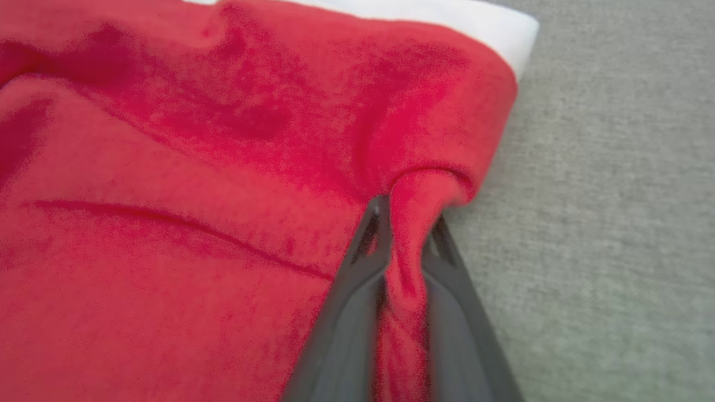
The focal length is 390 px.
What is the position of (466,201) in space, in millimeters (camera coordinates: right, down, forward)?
(28, 0, 95)

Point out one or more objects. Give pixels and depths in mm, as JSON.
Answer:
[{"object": "garment", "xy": [140, 182], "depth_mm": 117}]

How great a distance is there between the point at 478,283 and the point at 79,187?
0.12 metres

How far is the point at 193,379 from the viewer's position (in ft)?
0.29

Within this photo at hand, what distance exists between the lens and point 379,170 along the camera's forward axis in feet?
0.33

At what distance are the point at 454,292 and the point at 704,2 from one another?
17.4cm

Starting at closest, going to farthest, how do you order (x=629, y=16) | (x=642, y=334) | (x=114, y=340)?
(x=642, y=334), (x=114, y=340), (x=629, y=16)

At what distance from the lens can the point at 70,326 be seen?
0.337 ft

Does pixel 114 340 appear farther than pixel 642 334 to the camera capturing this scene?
Yes

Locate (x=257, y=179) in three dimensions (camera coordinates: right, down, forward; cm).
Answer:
(-2.8, -0.6, 11.4)

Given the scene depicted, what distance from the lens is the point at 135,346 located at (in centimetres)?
9.6

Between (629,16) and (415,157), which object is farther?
(629,16)

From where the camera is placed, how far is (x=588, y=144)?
10.6 cm

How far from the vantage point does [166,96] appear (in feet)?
0.41

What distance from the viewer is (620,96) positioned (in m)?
0.11

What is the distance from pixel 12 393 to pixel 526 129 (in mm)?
149

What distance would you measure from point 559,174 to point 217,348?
0.10 m

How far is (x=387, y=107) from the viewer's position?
0.338 feet
